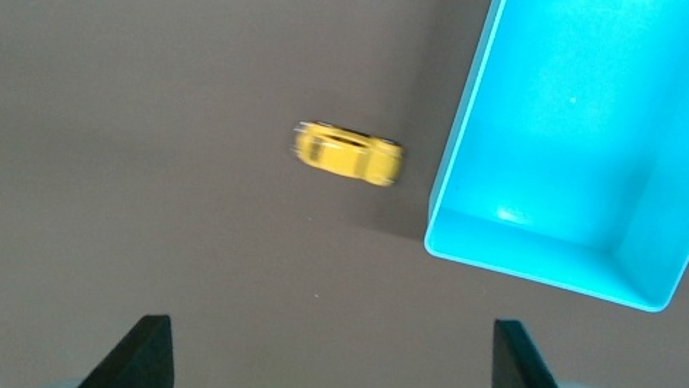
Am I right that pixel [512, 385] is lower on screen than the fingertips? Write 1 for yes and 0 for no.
1
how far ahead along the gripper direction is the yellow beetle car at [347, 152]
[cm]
39.5 centimeters
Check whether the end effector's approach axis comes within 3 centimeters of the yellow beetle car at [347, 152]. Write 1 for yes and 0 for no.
1
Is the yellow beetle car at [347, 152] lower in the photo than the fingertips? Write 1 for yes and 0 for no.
0
